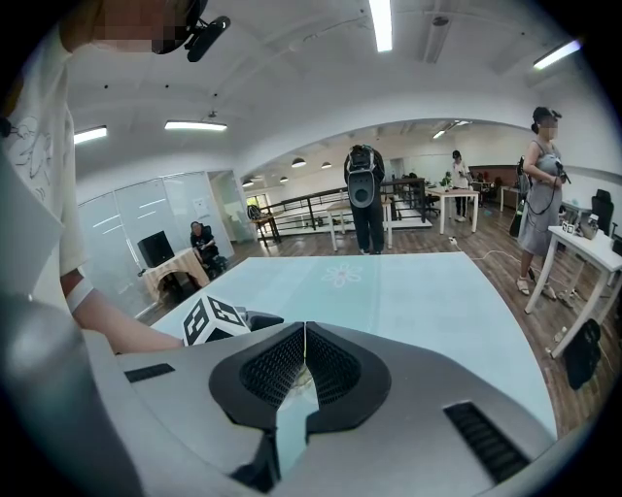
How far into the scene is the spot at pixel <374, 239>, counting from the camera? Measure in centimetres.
About 189.5 cm.
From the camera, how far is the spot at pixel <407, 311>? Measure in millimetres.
313 mm from the camera.
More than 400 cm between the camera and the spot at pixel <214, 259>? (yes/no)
No.
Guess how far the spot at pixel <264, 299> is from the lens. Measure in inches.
I'd estimate 20.1 in.
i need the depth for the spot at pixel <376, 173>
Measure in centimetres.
Roughly 161.4 cm.
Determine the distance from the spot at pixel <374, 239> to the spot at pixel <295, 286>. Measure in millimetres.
My estimate is 1665 mm.
